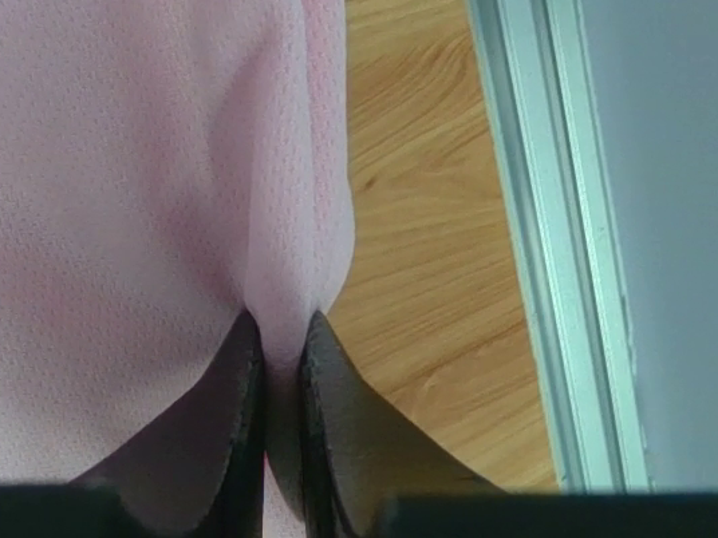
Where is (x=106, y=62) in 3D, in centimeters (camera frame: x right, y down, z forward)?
(-4.4, -3.6, 14.4)

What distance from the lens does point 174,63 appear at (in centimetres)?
14.7

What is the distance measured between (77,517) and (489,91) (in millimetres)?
181

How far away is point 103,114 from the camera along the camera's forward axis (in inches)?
5.77

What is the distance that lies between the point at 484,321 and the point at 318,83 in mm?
81

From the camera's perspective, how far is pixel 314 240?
0.484ft

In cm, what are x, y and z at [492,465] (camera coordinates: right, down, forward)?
(3.2, 4.8, 21.9)

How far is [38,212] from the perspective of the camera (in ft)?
0.481

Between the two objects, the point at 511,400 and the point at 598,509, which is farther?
the point at 511,400

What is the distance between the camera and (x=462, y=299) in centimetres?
20.3

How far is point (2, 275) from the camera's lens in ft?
0.482

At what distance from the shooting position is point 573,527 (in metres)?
0.034

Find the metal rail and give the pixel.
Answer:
[531, 137]

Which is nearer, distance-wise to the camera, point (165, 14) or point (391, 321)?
point (165, 14)

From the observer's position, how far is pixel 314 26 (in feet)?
0.488

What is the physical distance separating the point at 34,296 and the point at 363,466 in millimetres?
90

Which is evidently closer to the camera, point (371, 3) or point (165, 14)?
point (165, 14)

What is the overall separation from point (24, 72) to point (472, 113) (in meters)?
0.097
